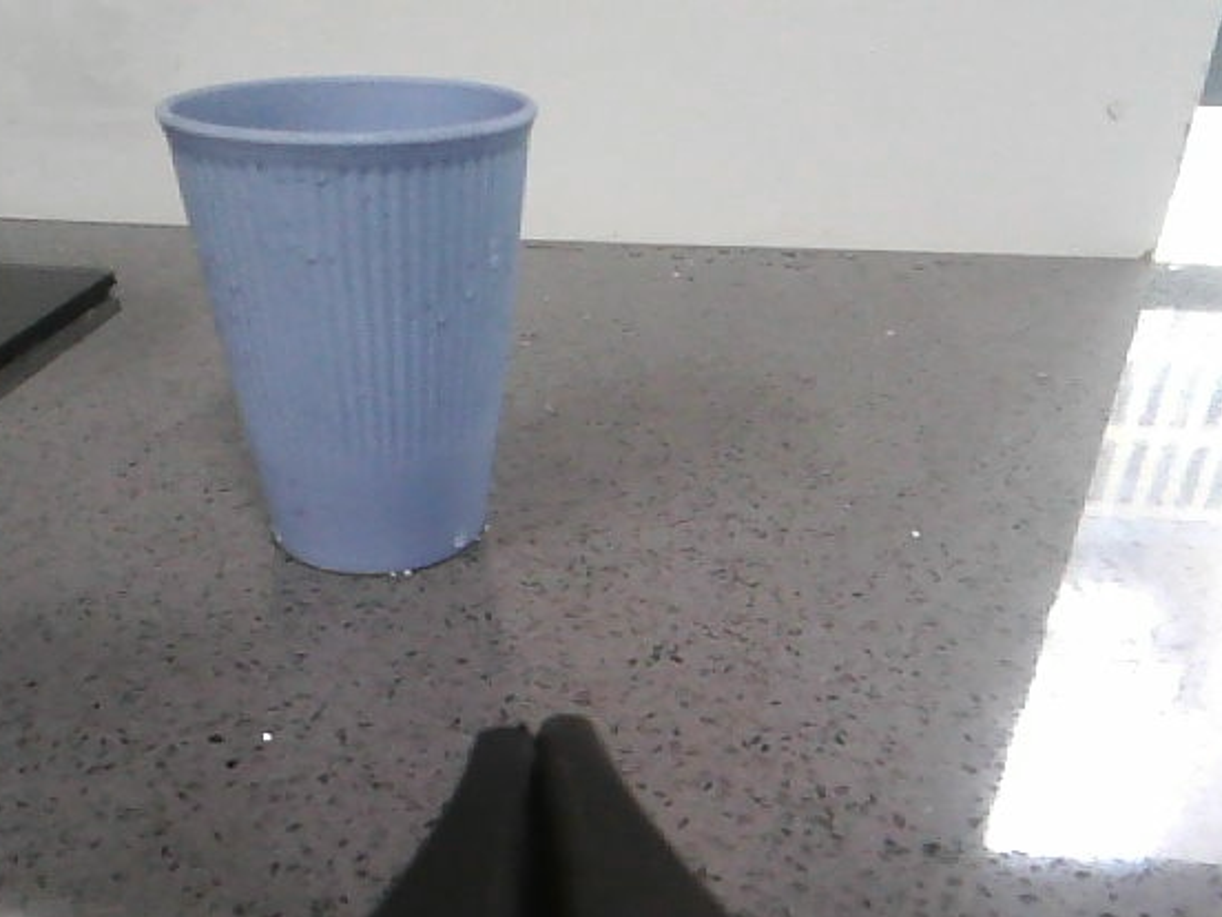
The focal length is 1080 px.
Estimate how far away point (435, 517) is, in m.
0.27
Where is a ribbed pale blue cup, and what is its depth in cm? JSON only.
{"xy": [357, 320], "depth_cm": 23.0}
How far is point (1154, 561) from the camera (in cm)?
28.3
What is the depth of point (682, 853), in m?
0.19
